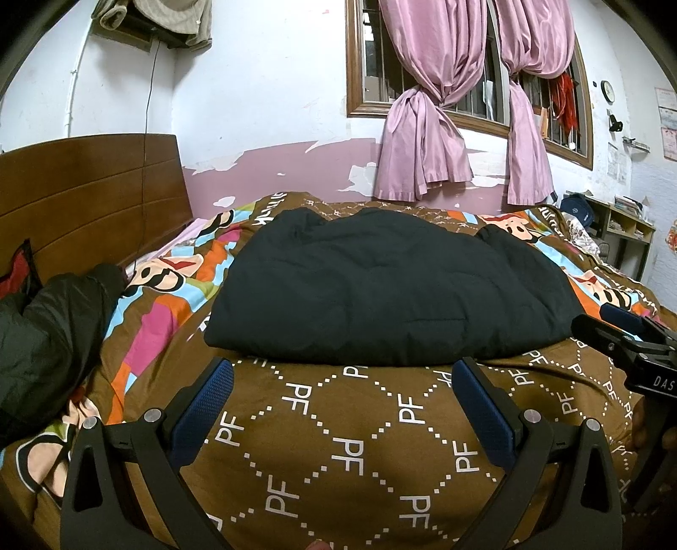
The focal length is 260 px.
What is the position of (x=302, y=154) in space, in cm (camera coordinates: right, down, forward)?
(-17.5, -60.6, 108.9)

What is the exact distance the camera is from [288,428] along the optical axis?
0.194 metres

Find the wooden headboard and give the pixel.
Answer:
(93, 195)

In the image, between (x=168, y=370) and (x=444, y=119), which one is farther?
(x=444, y=119)

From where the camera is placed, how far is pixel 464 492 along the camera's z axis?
14.5cm

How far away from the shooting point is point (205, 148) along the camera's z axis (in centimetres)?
103.1

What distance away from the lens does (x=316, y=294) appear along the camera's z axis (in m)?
0.247

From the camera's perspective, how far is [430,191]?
1.166 metres

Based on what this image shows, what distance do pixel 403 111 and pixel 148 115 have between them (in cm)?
116.0

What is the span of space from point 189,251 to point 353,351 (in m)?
0.650

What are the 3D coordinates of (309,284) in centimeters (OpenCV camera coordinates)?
(-3.0, -0.1, 25.4)

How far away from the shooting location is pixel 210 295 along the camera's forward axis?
52.4 centimetres

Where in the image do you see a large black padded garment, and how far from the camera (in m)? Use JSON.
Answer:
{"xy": [381, 288], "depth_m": 0.253}

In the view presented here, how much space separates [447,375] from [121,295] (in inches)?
25.29

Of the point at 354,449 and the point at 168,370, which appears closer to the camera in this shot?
the point at 354,449

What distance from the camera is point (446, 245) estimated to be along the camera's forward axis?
31.6 centimetres

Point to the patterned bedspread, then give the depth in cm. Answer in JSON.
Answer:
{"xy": [360, 456], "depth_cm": 17.6}

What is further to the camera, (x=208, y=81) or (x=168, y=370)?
(x=208, y=81)

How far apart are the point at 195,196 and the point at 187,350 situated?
1.115 metres

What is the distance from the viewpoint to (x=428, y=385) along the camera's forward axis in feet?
0.803
